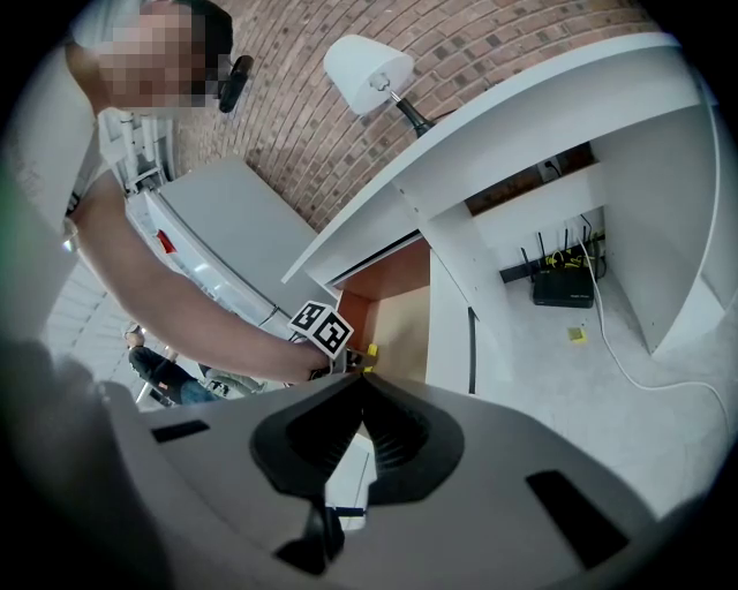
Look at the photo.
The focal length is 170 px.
Depth estimate for pixel (265, 272), please. Answer: 73.2 cm
Report the depth value at pixel (241, 292). Answer: 64.8 cm
Where along the depth axis is pixel (278, 197), counting from the camera? Answer: 86.9 cm
If you measured straight from pixel (278, 284) to pixel (278, 197) with a ruler, what would you get? Answer: 52.2 cm
Tell me the distance from the camera to pixel (371, 131). Answer: 55.5 cm
Find the distance between pixel (413, 314) and the camera. Answer: 38.0 cm
Depth-wise, pixel (305, 195) or pixel (278, 284): which comes first? Answer: pixel (278, 284)
In the actual world, pixel (413, 314) is how far from pixel (305, 195)? Answer: 91.0 cm
